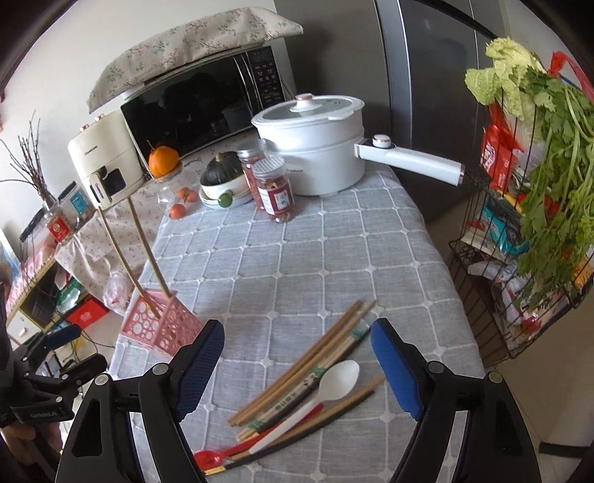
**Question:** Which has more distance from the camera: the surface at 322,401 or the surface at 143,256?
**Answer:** The surface at 143,256 is further.

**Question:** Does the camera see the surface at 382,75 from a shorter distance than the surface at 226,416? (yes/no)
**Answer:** No

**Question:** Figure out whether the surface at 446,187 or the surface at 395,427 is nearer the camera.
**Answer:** It's the surface at 395,427.

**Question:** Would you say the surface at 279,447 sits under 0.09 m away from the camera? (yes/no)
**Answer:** No

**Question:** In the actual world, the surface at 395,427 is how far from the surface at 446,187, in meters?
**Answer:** 0.788 m or so.

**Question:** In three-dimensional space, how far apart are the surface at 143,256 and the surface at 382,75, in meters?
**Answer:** Approximately 0.910 m.

